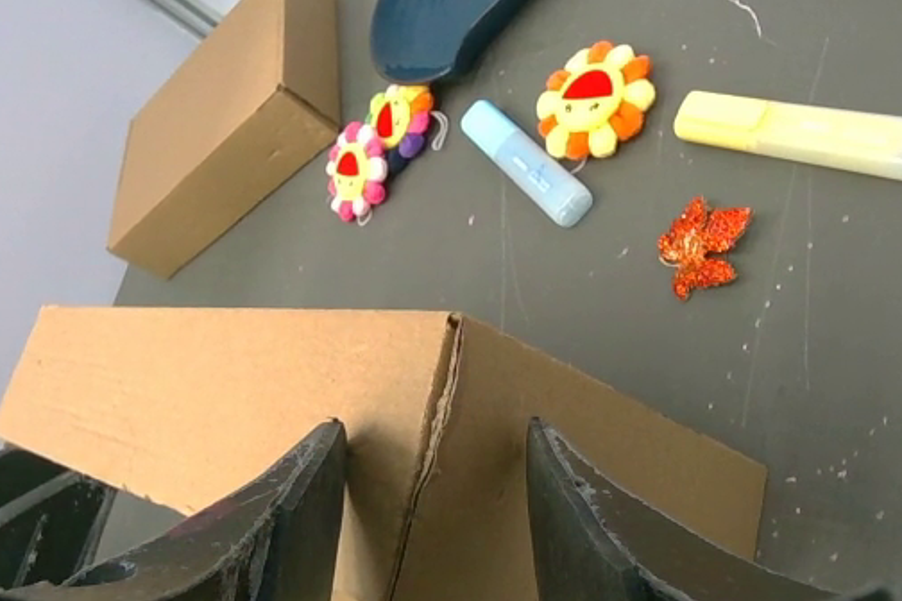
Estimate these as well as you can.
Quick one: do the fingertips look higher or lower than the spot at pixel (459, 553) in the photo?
Higher
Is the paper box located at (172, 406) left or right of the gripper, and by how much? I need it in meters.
Left by 0.079 m
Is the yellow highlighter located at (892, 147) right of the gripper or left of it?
Right
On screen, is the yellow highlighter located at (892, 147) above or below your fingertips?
Above
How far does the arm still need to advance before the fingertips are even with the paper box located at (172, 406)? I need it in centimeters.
3.6 cm
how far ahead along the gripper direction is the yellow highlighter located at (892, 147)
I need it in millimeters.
143 mm
